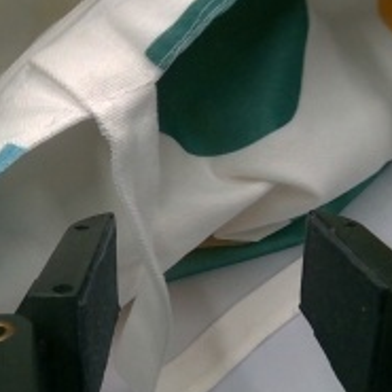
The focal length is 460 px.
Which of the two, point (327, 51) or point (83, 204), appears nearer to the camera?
point (83, 204)

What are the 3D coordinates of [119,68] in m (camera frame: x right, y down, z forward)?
(-0.021, -0.035, 0.127)

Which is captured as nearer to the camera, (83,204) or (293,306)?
(83,204)

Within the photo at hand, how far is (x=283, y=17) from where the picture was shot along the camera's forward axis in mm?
207

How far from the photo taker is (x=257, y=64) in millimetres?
209

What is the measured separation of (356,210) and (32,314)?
25.9 centimetres

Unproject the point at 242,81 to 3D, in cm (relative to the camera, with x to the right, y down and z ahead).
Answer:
(2.0, -5.1, 20.8)

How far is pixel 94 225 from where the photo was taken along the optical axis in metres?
0.10

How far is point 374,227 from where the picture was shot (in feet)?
0.94

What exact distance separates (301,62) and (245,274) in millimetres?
116

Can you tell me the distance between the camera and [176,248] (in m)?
0.20

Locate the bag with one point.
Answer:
(45, 90)

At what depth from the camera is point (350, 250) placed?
8.6cm

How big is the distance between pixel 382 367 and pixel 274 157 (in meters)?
0.15

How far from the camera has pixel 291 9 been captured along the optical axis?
0.21 meters

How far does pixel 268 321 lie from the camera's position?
23.8 centimetres

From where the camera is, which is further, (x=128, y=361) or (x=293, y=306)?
(x=293, y=306)

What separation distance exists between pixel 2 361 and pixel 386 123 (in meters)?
0.23
